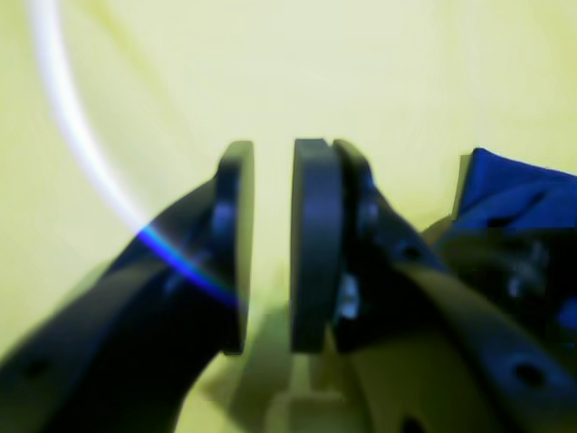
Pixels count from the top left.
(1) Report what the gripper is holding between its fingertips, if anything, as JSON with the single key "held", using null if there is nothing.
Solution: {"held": null}
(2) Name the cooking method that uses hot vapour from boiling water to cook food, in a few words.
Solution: Steaming
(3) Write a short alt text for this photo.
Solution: Dark gripper jaws near blue fabric on a pale yellow surface
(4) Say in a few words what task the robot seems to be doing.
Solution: Picking up or folding cloth
(5) Work out how far the T-shirt at [556, 197] is from the camera's viewpoint. Answer in a sentence.
Solution: In camera coordinates, the T-shirt at [556, 197] has a depth of 247 mm.
